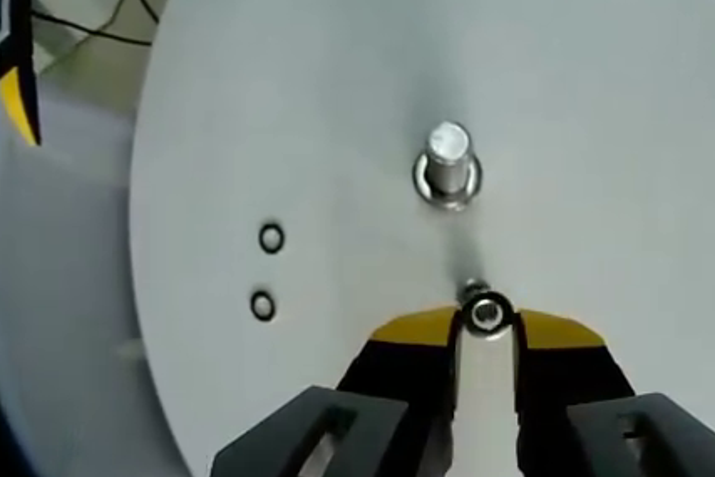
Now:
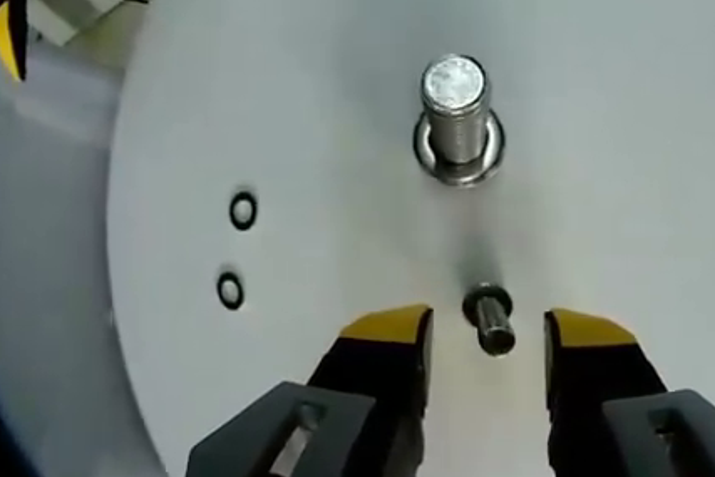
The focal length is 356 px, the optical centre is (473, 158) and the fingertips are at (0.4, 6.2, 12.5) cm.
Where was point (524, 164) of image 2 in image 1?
[499, 190]
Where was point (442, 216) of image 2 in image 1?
[437, 235]
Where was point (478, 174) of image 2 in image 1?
[463, 200]
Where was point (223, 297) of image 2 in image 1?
[256, 311]
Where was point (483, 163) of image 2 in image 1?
[467, 191]
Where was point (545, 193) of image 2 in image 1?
[517, 212]
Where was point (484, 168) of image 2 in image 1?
[468, 194]
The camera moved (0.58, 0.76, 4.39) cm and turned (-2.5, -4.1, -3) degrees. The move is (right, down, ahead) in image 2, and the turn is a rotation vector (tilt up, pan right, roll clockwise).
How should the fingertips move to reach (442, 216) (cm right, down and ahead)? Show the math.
In image 1: (437, 235)
Lens distortion: small
Without the rotation = (437, 235) rotated by (2.5, 4.1, 3) degrees = (459, 217)
Disparity in x = 459 - 442 = 17 px
Pixels from centre = 459 - 473 = -14 px
Depth = (focal length · move right - pixels from centre · move ahead) / disparity = (356 · 0.58 - (-14) · 4.39) / 17 = (206.48 - (-61.46)) / 17 = 267.94 / 17 = 15.8 cm
Right of the camera = (x - centre x) · depth / focal length = (442 - 473) · 15.8 / 356 = -1.4 cm
Down from the camera = (y - centre y) · depth / focal length = (216 - 158) · 15.8 / 356 = 2.6 cm
From the fingertips = (right, down, depth) - fingertips = (-1.4, 2.6, 15.8) - (0.4, 6.2, 12.5) = (-1.8, -3.6, 3.3) cm
Would the fingertips close on that exact spot? no
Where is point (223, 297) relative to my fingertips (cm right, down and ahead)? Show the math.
In image 1: (256, 311)
Lens distortion: too large to triangulate
Depth by eye ≈ 13.8 cm
Right of the camera ≈ -12.7 cm
Down from the camera ≈ 7.0 cm
From the fingertips = (right, down, depth) - fingertips = (-12.7, 7.0, 13.8) - (0.4, 6.2, 12.5) = (-13.1, 0.8, 1.3) cm
Would the fingertips close on that exact spot? no
